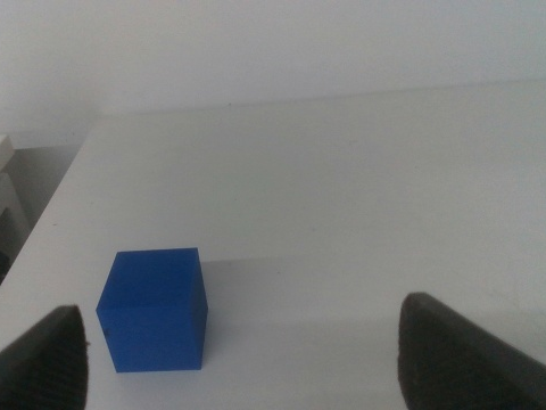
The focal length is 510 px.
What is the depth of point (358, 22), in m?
0.554
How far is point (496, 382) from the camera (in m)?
0.078
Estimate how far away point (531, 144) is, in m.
0.463
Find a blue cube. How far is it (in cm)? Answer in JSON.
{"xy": [154, 310], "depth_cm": 25.3}
